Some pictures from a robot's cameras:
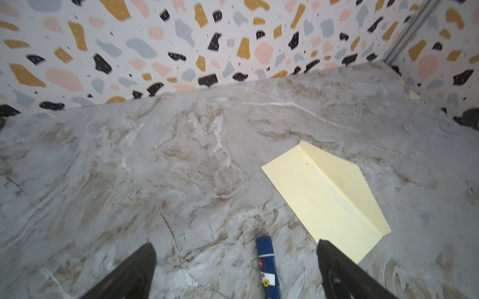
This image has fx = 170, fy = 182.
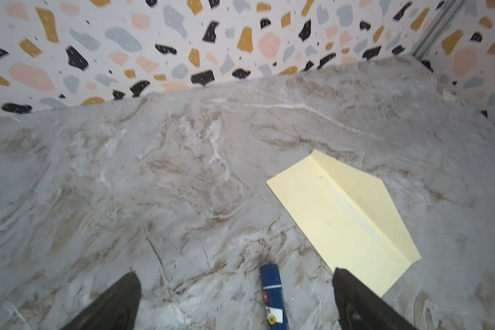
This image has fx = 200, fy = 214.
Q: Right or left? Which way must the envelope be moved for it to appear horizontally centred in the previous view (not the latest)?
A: left
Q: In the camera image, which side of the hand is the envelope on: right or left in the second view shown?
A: right
